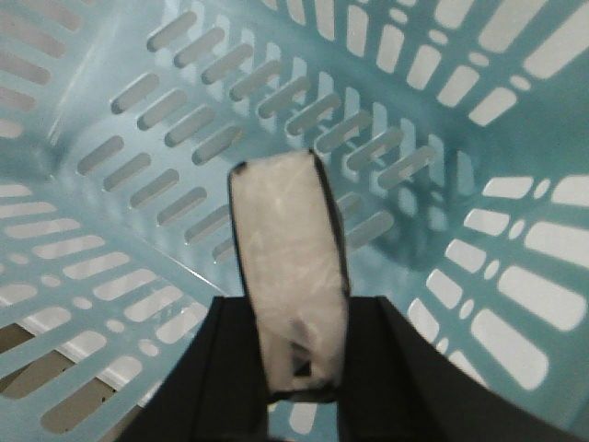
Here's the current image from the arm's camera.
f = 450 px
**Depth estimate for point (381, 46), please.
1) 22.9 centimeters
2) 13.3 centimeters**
1) 22.9 centimeters

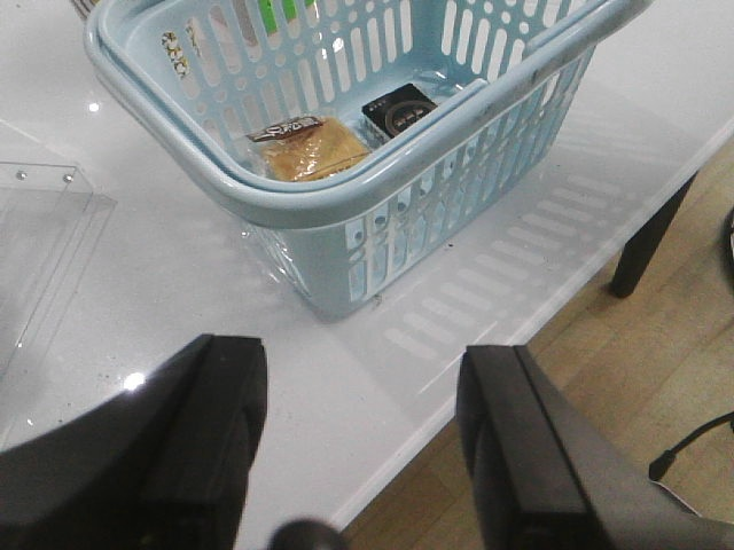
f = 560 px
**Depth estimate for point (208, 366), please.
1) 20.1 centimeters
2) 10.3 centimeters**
2) 10.3 centimeters

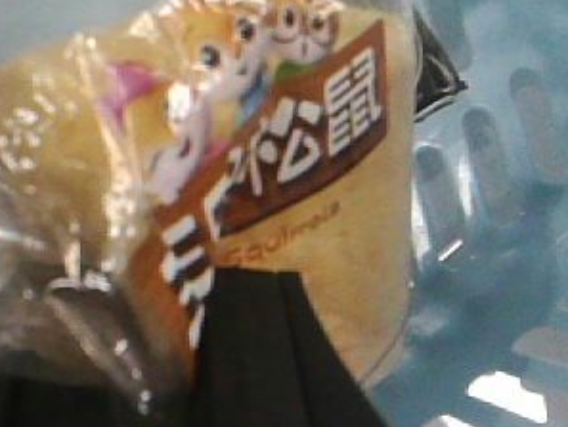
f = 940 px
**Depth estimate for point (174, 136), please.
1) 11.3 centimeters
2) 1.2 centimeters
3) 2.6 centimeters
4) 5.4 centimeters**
1) 11.3 centimeters

